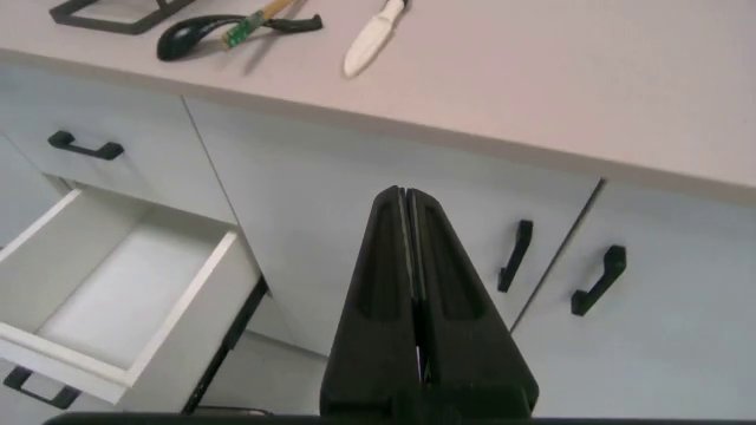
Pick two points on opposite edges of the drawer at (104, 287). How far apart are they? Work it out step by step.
Actual size ≈ 33.5 cm
Endpoints: (7, 246), (222, 337)
Apparent size = √((222 - 7)² + (337 - 246)²) = 233 px
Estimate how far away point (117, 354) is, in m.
0.59
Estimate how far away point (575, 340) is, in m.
0.53
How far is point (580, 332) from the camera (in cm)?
51.2
